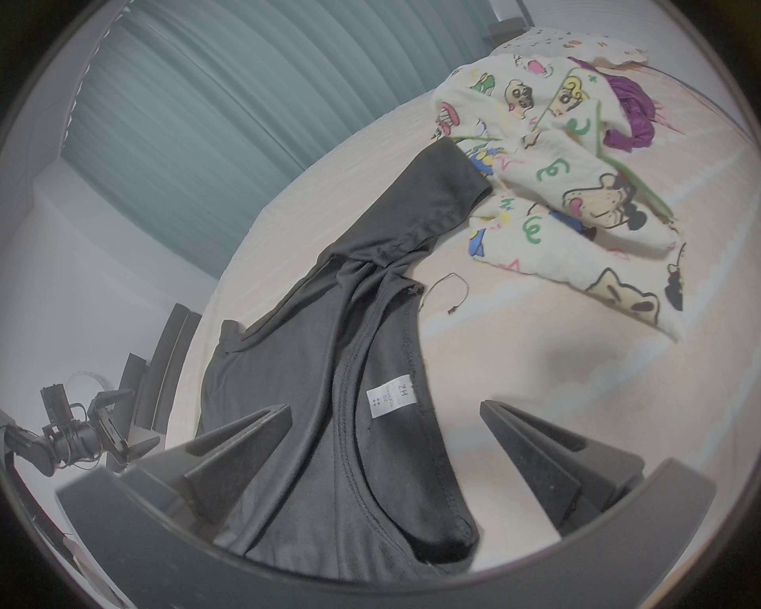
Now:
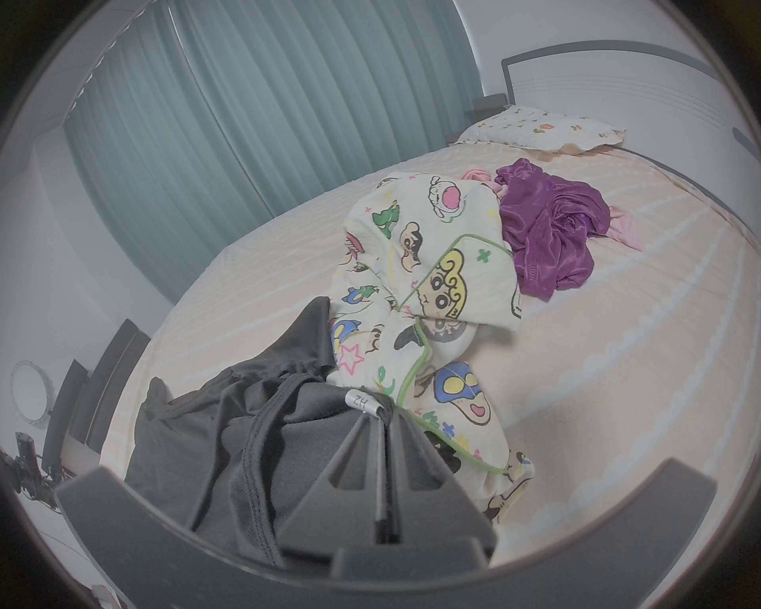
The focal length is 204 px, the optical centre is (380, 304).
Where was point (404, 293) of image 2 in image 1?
[524, 131]
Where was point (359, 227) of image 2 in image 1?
[455, 96]
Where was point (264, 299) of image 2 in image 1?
[339, 207]
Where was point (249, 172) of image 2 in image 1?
[271, 133]
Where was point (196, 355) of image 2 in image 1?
[269, 281]
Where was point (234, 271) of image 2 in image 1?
[285, 214]
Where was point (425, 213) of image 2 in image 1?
[521, 75]
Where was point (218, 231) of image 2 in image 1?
[251, 199]
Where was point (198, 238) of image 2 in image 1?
[232, 211]
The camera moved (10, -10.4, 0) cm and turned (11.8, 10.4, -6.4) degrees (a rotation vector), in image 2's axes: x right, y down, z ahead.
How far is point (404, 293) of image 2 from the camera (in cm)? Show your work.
In image 1: (524, 131)
Lens distortion: too large to triangulate
Estimated depth ~ 17.6 cm
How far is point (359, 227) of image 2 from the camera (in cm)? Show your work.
In image 1: (455, 96)
Lens distortion: too large to triangulate
Estimated depth ~ 22.5 cm
